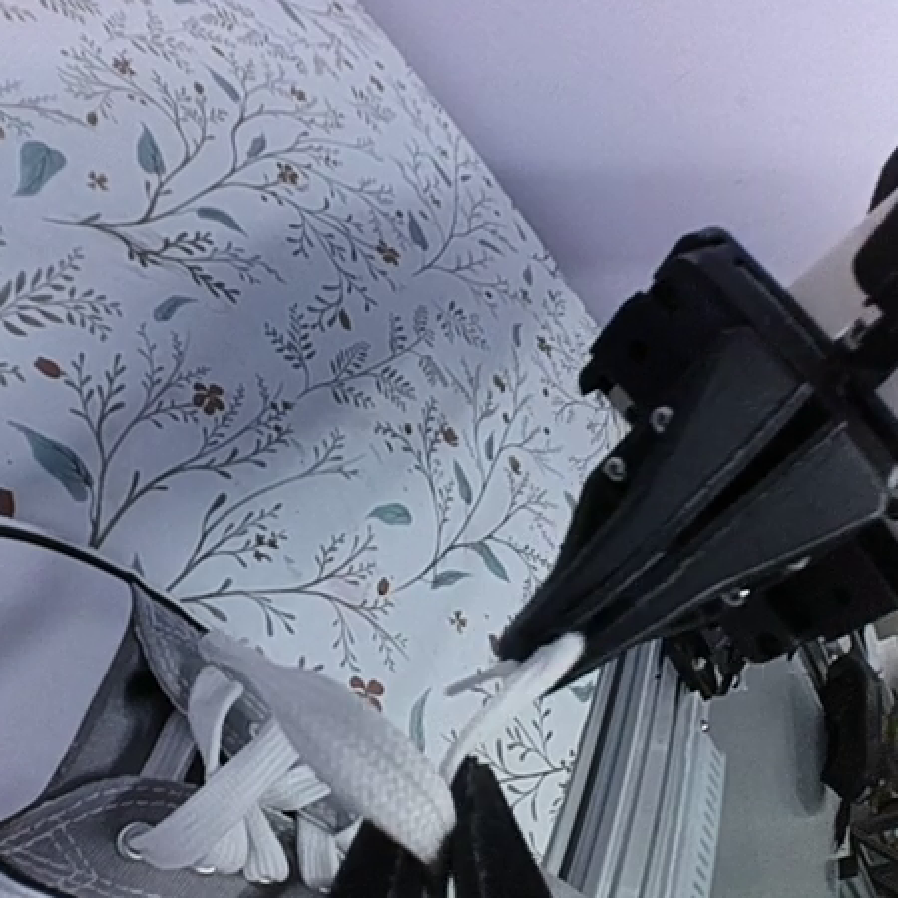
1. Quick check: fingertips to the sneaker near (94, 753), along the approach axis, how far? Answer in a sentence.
The remaining forward travel before the fingers are even with the sneaker near (94, 753) is 0.6 inches.
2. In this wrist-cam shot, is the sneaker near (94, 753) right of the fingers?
Nope.
